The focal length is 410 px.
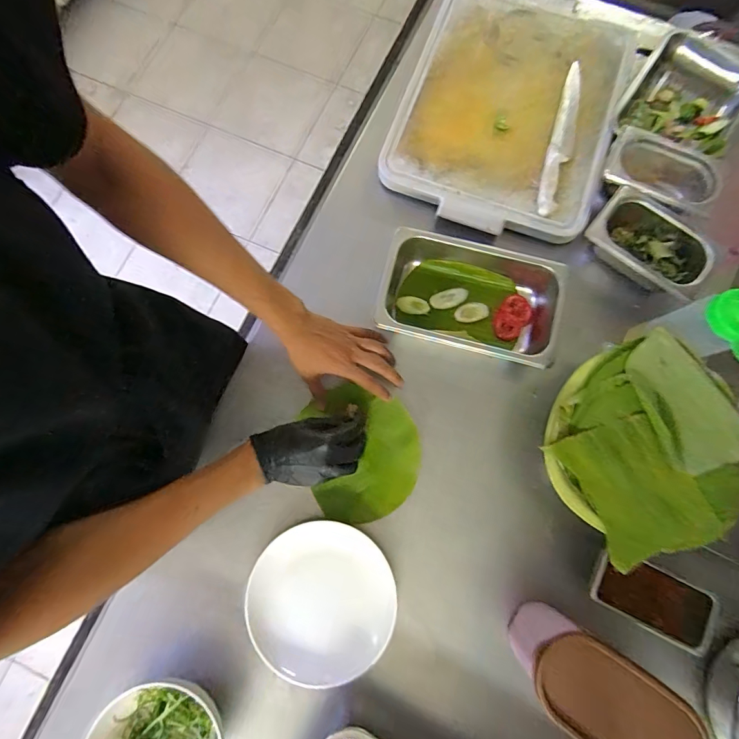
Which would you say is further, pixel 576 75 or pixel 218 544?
pixel 576 75

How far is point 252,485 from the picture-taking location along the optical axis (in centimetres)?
47.3

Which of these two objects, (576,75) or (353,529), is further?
(576,75)

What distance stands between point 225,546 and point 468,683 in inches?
15.20

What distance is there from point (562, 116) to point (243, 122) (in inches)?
68.20

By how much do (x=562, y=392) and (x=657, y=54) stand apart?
2.091 ft

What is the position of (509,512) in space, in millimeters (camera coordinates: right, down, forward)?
(203, 207, 592)

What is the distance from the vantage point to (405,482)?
57.9 cm

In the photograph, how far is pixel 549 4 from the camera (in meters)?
0.719

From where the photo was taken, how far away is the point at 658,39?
695 mm

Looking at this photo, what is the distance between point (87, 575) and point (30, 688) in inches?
56.61

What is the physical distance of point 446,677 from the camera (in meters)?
0.558

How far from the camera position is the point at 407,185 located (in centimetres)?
64.8

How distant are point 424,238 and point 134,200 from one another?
37.3cm

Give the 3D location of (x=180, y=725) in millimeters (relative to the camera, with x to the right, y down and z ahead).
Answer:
(-237, 445, 515)

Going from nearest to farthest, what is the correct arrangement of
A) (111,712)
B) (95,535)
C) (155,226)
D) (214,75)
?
(95,535)
(155,226)
(111,712)
(214,75)

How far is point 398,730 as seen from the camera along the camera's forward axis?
549 mm

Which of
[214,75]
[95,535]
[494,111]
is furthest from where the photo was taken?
[214,75]

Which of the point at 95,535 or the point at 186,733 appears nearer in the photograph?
the point at 95,535

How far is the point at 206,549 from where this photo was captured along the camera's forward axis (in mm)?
599

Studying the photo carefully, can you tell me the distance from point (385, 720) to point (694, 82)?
3.619ft

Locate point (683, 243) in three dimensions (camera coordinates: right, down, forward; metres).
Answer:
(0.468, -0.188, 0.602)

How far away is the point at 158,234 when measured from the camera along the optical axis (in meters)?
0.436
